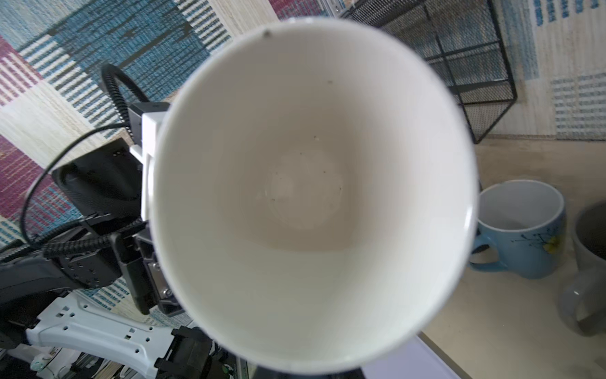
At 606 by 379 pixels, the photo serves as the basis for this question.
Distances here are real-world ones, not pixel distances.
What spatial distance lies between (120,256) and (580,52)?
64.2cm

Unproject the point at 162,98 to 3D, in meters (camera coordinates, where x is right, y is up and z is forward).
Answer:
(-0.359, 0.217, 0.599)

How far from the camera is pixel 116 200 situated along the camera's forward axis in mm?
224

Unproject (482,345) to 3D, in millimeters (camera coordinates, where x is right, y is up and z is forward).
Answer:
(220, -179, 278)

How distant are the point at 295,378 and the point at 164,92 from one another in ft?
2.295

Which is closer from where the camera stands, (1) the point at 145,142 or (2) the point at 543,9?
(1) the point at 145,142

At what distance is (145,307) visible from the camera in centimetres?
18.8

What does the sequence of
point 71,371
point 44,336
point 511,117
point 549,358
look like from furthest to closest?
point 71,371
point 511,117
point 44,336
point 549,358

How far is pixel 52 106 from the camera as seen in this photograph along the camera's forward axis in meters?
0.533

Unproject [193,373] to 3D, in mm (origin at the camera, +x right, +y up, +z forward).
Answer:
(-186, -294, 398)

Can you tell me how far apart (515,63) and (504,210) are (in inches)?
11.78

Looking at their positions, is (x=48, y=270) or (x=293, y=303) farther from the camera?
(x=48, y=270)

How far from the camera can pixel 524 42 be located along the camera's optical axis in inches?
15.64

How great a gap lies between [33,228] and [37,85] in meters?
0.311

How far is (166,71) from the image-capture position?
59.0 cm

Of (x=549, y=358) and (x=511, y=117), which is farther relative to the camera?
(x=511, y=117)

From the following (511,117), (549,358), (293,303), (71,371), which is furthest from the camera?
(71,371)

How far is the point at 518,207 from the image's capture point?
30.2 cm

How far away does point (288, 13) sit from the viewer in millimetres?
658

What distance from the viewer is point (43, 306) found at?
0.347 m

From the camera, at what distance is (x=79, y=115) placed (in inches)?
21.73

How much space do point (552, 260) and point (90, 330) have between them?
2.094 ft

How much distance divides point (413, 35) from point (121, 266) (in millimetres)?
678
